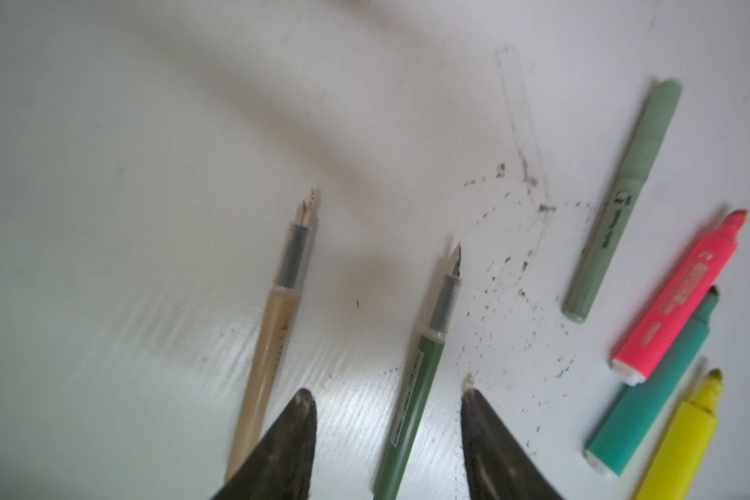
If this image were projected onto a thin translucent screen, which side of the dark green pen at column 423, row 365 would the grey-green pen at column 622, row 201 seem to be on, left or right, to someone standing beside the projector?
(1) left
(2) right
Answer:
(2) right
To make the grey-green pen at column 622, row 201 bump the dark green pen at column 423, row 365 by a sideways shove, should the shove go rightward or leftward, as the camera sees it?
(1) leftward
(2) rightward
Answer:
(1) leftward
